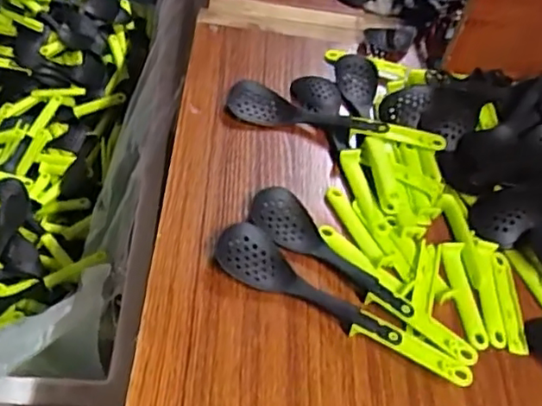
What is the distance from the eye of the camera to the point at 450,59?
1.804 feet

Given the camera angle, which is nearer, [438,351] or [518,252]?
[438,351]

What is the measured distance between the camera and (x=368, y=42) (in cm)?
58.0

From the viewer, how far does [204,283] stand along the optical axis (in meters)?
0.386

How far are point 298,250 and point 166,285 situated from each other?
9.3cm

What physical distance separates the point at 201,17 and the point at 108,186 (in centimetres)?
28.6

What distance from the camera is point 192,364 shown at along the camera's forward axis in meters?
0.350

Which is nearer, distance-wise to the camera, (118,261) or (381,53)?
(381,53)

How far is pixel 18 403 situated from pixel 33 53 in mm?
563

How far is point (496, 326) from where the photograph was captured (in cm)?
39.7

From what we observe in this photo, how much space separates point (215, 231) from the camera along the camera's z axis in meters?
0.408

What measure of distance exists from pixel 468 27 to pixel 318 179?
20.1cm

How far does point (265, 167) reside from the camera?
1.520 feet

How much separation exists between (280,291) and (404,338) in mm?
83

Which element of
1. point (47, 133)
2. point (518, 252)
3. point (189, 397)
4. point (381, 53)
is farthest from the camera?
point (47, 133)

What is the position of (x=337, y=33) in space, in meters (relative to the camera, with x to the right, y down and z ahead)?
(0.067, -0.172, 0.596)

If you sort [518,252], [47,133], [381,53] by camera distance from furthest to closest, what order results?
[47,133] > [381,53] > [518,252]

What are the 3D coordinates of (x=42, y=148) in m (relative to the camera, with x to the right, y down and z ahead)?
(-0.333, -0.080, 0.876)

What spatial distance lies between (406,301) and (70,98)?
0.684 meters

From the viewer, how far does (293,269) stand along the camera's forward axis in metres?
0.400

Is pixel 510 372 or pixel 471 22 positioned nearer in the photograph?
pixel 510 372

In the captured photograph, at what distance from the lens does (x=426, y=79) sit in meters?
0.527

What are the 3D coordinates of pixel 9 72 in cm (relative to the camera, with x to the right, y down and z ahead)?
(-38.4, -19.0, 87.8)
